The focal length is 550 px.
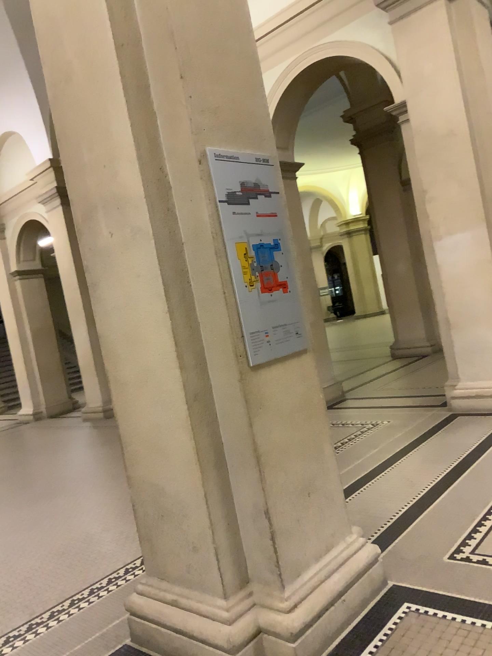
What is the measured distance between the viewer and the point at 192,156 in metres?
2.22

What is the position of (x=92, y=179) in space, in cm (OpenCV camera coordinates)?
(-68, -63, 242)

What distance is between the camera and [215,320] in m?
2.28

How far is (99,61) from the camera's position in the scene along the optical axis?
7.46 feet

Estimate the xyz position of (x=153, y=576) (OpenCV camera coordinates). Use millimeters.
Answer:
(-425, 1193, 2549)

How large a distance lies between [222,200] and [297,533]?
4.66ft

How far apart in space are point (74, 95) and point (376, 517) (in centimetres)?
282

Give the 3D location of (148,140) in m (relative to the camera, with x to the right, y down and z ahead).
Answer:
(-0.39, -0.73, 2.23)

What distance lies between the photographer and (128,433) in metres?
2.51

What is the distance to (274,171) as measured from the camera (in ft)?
8.23

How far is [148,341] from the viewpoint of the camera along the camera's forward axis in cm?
232

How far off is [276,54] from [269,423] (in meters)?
1.74

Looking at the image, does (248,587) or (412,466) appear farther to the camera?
(412,466)

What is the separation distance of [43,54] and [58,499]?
12.5 ft

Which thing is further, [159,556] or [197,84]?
[159,556]

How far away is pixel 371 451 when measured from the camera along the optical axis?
4586mm

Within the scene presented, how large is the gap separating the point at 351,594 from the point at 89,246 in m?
1.94

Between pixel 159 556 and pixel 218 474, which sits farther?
pixel 159 556

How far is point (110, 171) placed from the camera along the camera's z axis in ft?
7.66

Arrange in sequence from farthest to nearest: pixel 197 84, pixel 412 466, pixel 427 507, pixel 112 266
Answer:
pixel 412 466
pixel 427 507
pixel 112 266
pixel 197 84

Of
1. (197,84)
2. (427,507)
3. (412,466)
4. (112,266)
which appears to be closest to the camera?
(197,84)

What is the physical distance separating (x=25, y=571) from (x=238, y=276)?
2589mm

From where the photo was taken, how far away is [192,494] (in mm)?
2279
